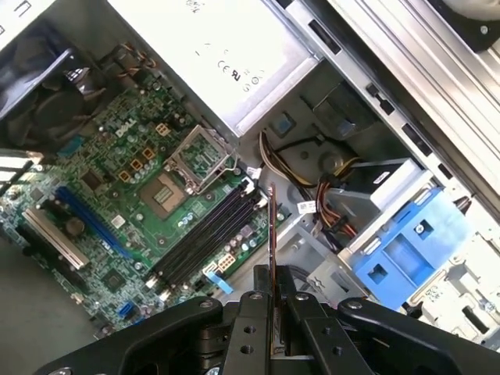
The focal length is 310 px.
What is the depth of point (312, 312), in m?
0.10
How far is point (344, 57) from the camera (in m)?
0.20
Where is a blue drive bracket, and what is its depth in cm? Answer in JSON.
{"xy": [430, 230], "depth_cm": 21.0}
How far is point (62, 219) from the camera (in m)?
0.34
